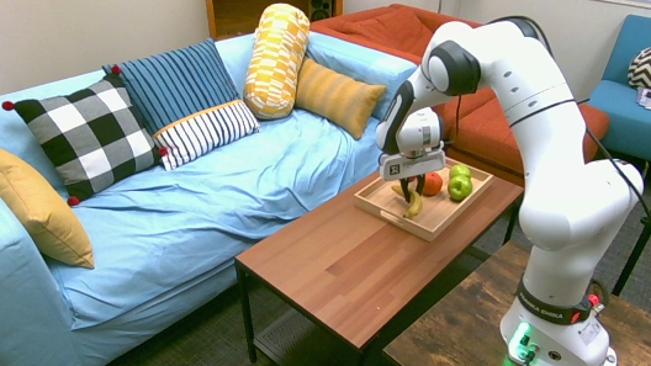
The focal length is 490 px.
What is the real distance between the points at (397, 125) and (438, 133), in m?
0.138
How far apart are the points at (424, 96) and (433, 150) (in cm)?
34.0
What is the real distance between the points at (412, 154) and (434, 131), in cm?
14.1
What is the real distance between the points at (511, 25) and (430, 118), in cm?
39.8
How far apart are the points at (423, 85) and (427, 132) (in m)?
0.188
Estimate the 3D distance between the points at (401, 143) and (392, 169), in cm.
18.8
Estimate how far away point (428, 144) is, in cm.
128.6
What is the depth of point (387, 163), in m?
1.413
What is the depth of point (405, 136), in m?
1.240
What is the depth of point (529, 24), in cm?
90.0
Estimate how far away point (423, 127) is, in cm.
125.9
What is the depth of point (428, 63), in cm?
107.5
